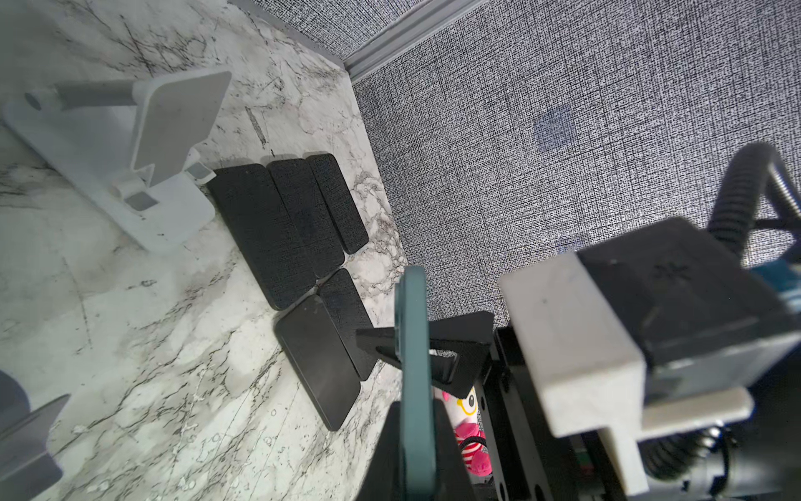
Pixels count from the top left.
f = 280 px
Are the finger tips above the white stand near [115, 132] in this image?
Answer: No
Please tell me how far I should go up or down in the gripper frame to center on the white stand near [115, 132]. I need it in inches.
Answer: Up: 2.8 inches
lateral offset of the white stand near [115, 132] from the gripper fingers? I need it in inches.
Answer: Left: 8.5 inches
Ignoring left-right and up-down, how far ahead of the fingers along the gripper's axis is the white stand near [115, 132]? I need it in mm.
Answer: 164 millimetres
